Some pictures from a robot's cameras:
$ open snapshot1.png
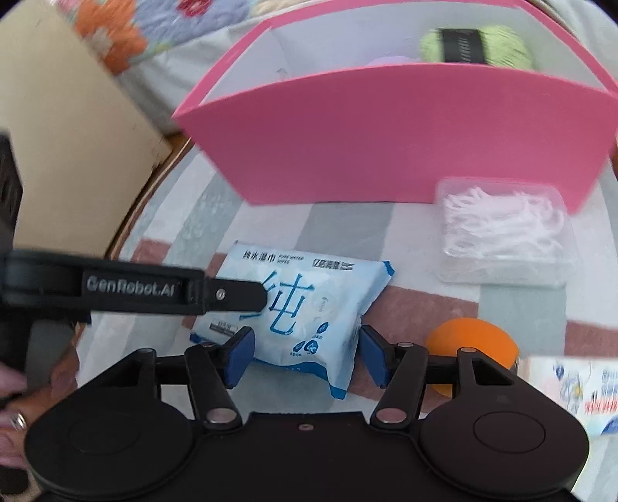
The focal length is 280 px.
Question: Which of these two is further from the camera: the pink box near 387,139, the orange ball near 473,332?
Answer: The pink box.

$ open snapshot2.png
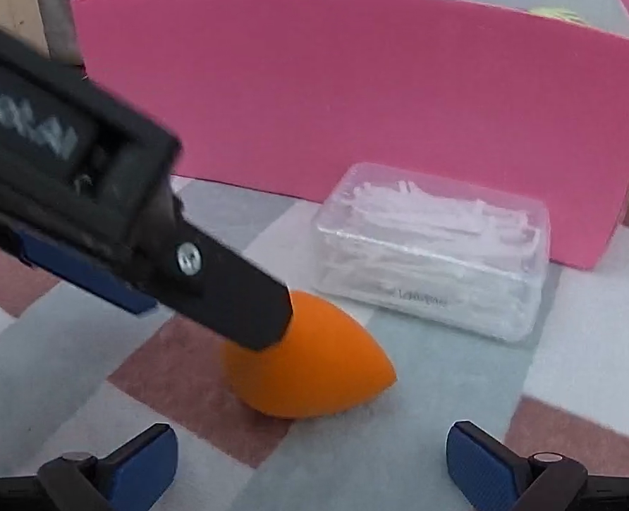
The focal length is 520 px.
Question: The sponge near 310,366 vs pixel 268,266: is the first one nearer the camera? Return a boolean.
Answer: True

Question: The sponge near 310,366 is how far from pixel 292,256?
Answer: 8.8 cm.

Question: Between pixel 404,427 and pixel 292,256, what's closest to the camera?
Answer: Pixel 404,427.

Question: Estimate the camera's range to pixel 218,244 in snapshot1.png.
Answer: 23.9 cm.

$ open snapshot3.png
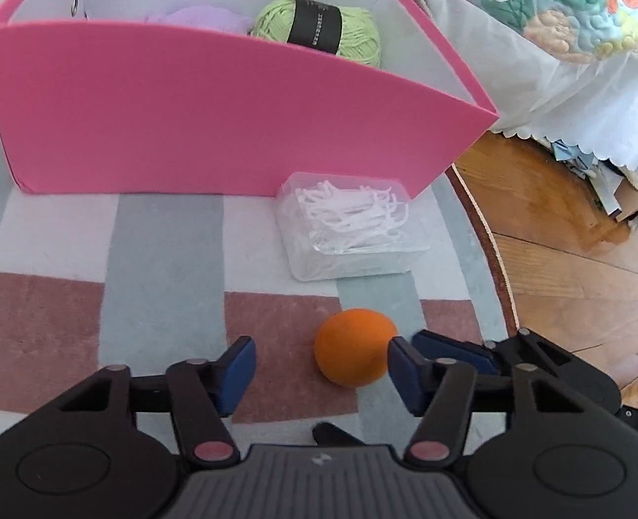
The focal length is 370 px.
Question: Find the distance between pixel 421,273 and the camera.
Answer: 26.0 cm.

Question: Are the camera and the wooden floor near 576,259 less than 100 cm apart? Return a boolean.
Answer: True

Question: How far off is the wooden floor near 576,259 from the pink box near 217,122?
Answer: 49.1 cm.

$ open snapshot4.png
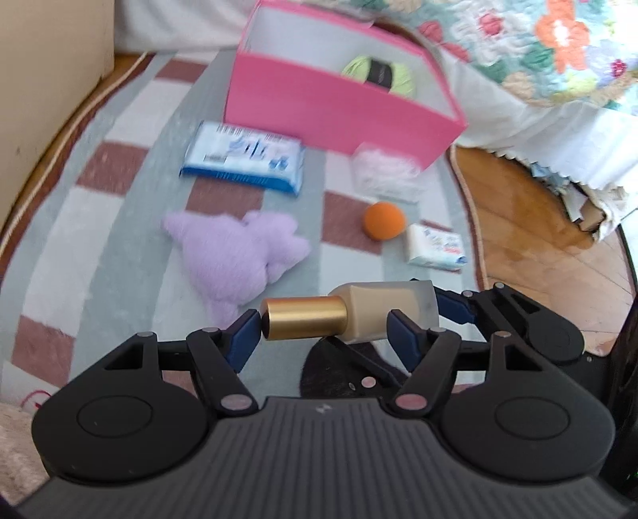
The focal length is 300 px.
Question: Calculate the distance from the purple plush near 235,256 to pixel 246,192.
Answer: 9.6 cm.

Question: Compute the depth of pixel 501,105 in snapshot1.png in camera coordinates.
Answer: 10.3 cm.

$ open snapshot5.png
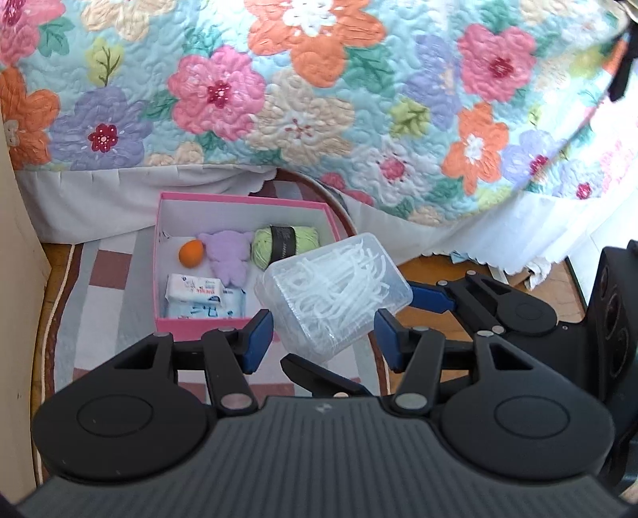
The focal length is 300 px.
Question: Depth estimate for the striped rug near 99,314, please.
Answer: 34.2 cm.

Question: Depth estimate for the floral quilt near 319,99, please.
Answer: 35.6 cm.

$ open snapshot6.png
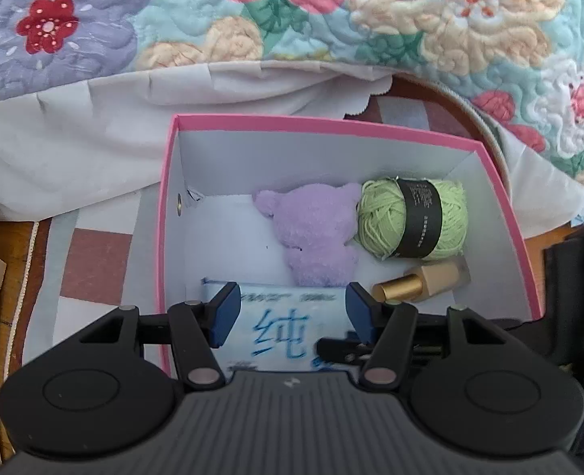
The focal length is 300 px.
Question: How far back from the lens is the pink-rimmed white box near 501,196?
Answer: 23.1 cm.

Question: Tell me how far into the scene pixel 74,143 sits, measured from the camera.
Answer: 19.5 cm.

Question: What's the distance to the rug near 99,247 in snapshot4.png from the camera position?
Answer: 20.5 cm.

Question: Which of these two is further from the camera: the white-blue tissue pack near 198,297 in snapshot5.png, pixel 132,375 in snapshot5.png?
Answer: The white-blue tissue pack near 198,297 in snapshot5.png.

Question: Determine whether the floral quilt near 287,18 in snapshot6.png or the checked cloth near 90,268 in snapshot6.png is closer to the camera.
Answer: The floral quilt.

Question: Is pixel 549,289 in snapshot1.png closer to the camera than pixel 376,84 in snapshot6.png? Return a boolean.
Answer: True

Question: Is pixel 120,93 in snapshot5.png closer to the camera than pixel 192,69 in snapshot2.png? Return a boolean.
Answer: False

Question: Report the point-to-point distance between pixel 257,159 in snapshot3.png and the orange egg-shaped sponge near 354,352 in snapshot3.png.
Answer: 11.4 cm.

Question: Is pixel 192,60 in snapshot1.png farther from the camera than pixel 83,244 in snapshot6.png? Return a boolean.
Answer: True

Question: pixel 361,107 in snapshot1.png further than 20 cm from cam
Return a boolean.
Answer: False

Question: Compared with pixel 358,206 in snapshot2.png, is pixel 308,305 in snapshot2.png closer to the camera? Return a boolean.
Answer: True

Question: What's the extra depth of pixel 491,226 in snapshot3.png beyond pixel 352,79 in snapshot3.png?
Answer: 19.0 cm.

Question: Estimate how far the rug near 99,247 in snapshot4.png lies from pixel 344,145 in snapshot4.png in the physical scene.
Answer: 29.1 cm.

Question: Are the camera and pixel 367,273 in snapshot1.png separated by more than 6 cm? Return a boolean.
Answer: True

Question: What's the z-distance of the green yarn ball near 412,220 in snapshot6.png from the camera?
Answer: 23.7 cm.

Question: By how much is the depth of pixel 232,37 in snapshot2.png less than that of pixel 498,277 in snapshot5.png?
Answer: 60.7 cm.

